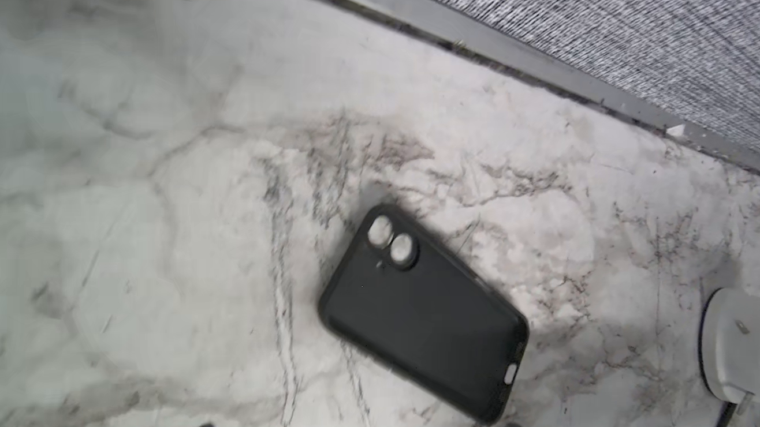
Quick one: is the phone located at (406, 302) under 50 mm wide? True or false? Answer: false
what is distance of the phone located at (406, 302) to the camera
Report lengths in millimeters. Answer: The estimated depth of the phone located at (406, 302) from the camera is 225 mm.
